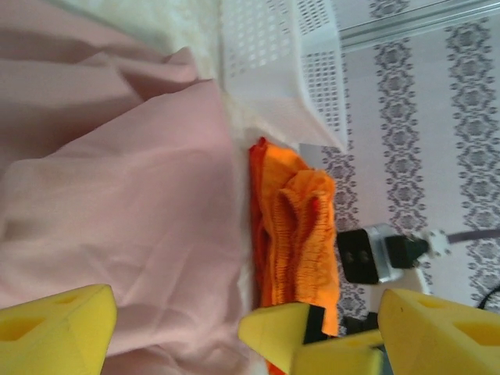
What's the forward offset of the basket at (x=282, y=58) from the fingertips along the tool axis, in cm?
About 25.5 cm
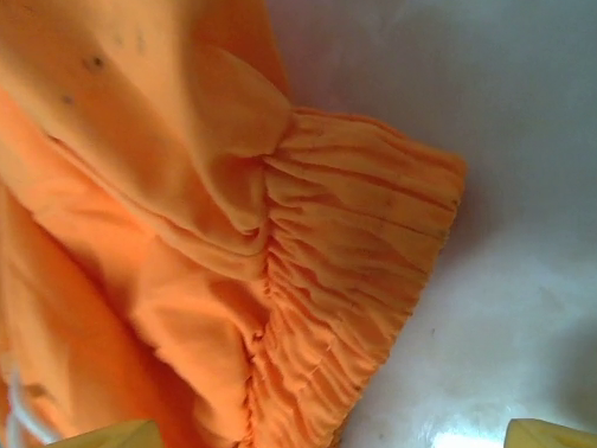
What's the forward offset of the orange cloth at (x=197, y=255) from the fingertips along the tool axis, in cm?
About 3.9 cm
